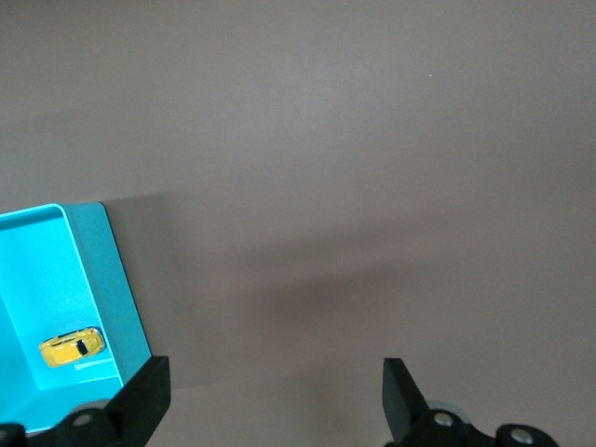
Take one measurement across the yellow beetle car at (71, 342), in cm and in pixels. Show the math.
Actual size ≈ 4.7 cm
Edges: (68, 333), (77, 361)
Size in the image = √((77 − 68)² + (361 − 333)²) = 29 px
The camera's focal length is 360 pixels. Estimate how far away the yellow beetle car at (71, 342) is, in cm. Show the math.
Distance = focal length × actual size / size in the image = 360 × 4.7 / 29 = 58.3 cm
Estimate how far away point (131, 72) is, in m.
0.528
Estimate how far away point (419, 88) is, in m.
0.511
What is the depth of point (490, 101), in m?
0.510
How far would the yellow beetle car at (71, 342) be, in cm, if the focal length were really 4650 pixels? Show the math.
Distance = focal length × actual size / size in the image = 4650 × 4.7 / 29 = 753.6 cm
